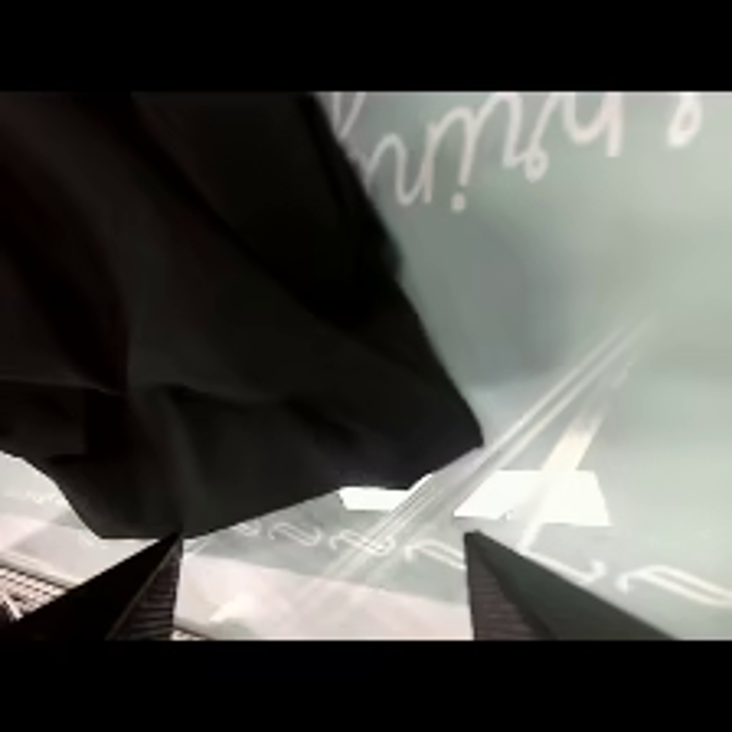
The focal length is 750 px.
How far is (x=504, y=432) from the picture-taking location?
0.195m

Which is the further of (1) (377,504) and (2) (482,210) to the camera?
(1) (377,504)

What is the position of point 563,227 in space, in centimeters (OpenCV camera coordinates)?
(5.1, -3.7, 15.6)

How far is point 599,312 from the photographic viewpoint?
161 millimetres

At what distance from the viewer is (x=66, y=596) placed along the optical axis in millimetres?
150

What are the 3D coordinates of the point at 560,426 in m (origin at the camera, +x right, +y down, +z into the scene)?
(0.059, 0.005, 0.183)

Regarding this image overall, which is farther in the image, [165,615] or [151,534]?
[151,534]

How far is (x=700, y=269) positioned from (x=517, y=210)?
0.038m

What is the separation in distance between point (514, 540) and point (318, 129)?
12.3 cm

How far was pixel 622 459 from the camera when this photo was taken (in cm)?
17.6

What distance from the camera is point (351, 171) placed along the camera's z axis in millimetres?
184

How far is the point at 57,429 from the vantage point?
0.982 feet

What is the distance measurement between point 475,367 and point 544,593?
6.1cm

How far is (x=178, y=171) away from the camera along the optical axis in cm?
18.5

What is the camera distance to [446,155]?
16.3 cm

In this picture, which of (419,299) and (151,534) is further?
(151,534)

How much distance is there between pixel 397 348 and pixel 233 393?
2.13 inches

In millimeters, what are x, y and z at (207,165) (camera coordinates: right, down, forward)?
(-26, -57, 178)

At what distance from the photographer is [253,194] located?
180 mm

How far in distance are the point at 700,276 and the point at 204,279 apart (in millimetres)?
118

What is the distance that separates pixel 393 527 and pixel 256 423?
0.058 meters
